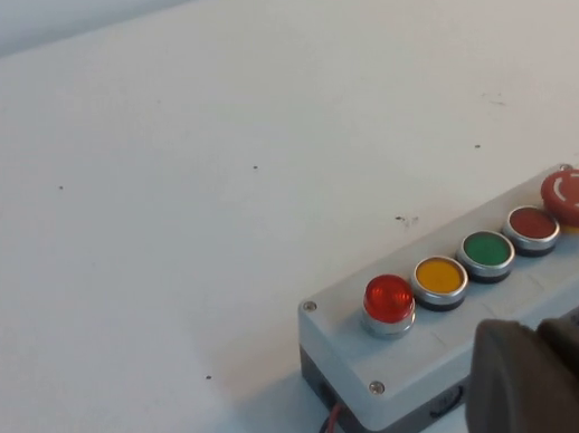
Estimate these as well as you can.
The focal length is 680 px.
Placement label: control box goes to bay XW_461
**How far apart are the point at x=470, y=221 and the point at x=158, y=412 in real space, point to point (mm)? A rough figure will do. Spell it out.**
two hundred sixteen millimetres

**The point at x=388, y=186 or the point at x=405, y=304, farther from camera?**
the point at x=388, y=186

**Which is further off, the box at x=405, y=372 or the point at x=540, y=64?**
the point at x=540, y=64

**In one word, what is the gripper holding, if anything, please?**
Nothing

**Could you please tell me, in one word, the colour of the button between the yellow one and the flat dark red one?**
Green

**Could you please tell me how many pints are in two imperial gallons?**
16 imperial pints

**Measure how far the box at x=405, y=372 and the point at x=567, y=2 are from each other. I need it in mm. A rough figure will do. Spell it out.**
five hundred five millimetres

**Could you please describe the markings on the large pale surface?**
It is mostly plain, with a few small dark specks and scuffs scattered across it.

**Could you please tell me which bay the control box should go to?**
The control box should go to bay XW_461.

